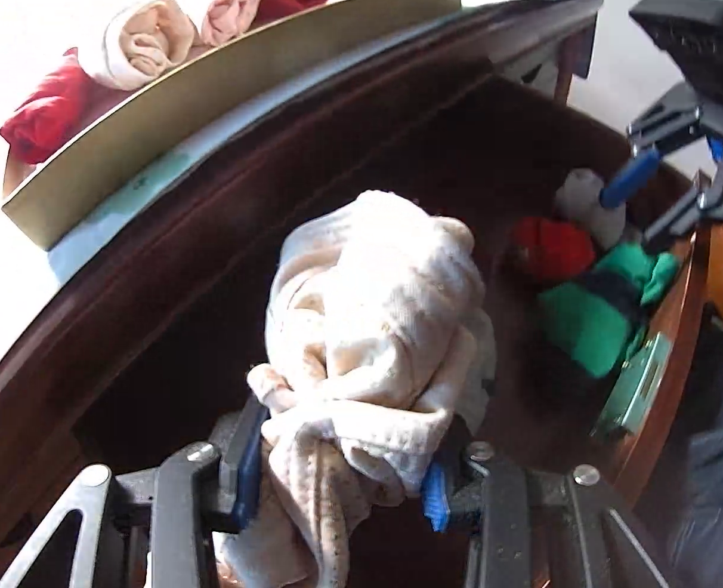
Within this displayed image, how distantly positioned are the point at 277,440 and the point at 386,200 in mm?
68

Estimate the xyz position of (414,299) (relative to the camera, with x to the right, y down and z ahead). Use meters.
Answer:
(0.012, 0.001, 0.082)

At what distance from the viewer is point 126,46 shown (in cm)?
14.4

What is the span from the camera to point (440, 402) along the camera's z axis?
0.268ft

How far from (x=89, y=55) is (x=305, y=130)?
0.560 ft

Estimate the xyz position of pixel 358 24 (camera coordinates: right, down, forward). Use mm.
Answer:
(0, -135, 148)

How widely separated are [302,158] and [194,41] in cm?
14.4

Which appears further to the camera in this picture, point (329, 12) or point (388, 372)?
point (329, 12)

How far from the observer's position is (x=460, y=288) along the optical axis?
0.288 feet

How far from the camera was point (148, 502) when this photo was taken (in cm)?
6.0

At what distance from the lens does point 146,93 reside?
0.330 feet

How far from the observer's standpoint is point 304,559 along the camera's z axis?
0.244 feet

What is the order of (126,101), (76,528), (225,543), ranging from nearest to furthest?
(76,528)
(225,543)
(126,101)

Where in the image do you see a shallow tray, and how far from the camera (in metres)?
(232,108), 0.134 metres

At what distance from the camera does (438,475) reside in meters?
0.07

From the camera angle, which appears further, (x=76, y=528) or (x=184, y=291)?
(x=184, y=291)

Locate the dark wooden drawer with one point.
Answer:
[679, 335]

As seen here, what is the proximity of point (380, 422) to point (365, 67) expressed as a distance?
14.6 cm

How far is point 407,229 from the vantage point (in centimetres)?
9.1
